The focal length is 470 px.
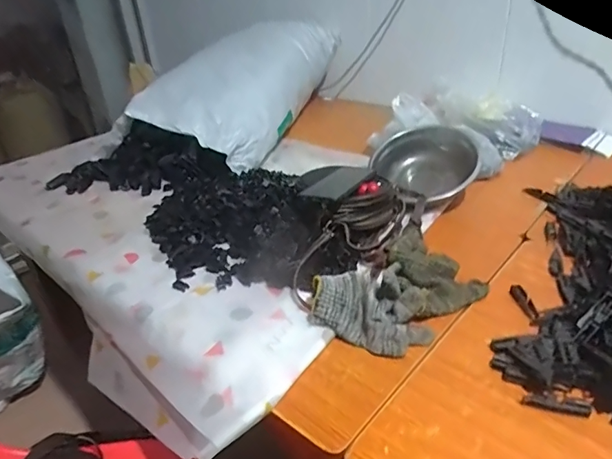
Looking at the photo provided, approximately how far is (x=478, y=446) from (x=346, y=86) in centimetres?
127.8

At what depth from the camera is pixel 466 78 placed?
3.841 feet

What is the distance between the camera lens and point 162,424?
609mm

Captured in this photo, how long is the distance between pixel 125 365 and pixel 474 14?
108.6 centimetres

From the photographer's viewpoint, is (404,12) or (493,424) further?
(404,12)

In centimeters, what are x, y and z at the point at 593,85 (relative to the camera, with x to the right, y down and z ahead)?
(63.5, -31.8, 102.8)

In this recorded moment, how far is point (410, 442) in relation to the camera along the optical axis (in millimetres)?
477

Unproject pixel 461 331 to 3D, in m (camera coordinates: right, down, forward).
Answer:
(0.202, 0.132, 0.606)

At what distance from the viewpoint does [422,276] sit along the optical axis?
0.663 metres

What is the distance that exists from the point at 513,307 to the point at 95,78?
2151 millimetres

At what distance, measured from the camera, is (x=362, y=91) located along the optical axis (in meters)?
1.459

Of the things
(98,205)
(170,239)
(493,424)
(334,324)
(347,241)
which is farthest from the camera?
(98,205)

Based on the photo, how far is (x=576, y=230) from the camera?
0.748 metres

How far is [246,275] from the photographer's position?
731 millimetres

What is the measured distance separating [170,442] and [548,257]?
1.972ft

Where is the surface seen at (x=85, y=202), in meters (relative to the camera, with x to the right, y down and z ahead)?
(-0.482, -0.059, 1.015)

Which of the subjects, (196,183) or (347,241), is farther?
(196,183)

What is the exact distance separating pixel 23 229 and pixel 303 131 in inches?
32.12

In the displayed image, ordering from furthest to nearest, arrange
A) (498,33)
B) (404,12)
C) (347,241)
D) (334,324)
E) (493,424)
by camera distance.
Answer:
(404,12)
(498,33)
(347,241)
(334,324)
(493,424)

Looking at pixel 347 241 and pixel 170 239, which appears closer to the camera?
pixel 347 241

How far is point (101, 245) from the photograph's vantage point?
888mm

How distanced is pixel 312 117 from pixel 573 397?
1.109 meters

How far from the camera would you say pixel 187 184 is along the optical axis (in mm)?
1017
